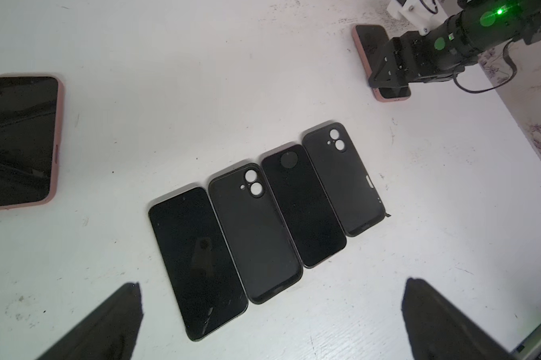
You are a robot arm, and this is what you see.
The camera depth at the pink-rimmed phone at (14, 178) is 29.3 cm.
Seen from the wrist camera, the pink-rimmed phone is offset from the fingertips by 28.4 cm left.
Relative to the end effector, the black phone case at (356, 201) falls on the right.
The along-axis distance from the fingertips to the black phone case at (356, 201) works out to 24.9 cm.
